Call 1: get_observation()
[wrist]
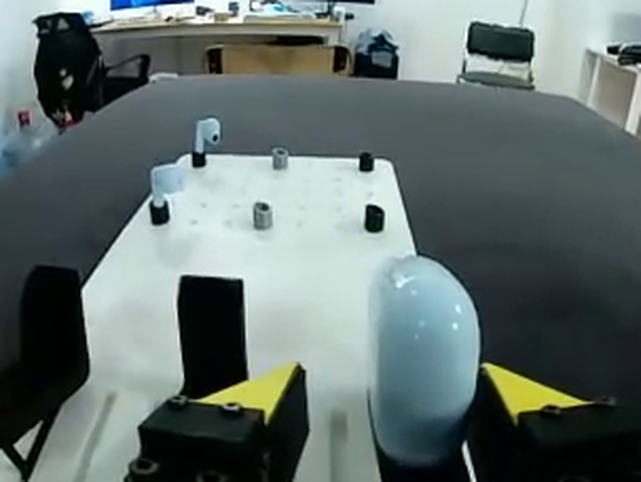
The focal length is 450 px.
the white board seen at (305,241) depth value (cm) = 23
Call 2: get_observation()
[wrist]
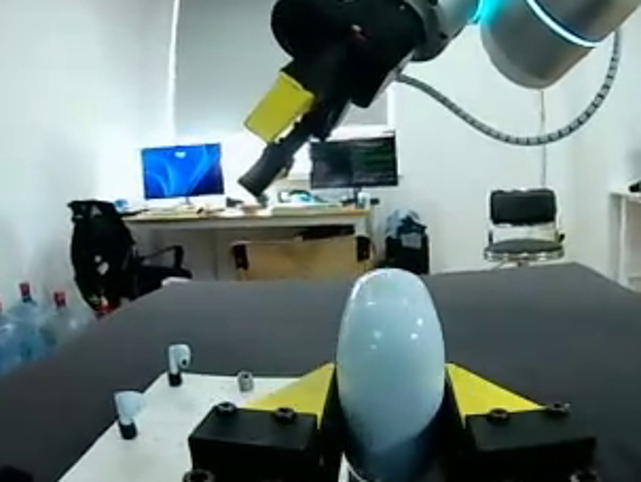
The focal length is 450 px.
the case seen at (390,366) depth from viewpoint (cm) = 9
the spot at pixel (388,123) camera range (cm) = 270
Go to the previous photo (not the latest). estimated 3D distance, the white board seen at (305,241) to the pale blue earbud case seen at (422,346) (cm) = 14
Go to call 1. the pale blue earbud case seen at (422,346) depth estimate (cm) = 9
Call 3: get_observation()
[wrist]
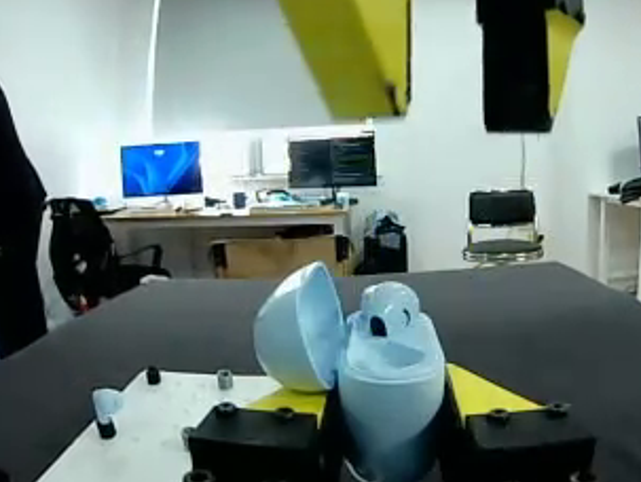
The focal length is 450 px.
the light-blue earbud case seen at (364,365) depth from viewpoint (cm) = 10
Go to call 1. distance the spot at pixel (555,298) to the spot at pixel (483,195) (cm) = 12
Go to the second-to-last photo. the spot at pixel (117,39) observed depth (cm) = 265
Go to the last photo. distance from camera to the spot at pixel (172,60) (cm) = 287
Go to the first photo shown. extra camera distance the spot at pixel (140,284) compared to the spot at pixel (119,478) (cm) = 8
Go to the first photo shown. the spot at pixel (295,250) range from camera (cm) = 22
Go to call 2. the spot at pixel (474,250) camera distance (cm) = 269
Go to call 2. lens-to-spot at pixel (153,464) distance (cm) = 22
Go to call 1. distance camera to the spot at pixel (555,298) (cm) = 19
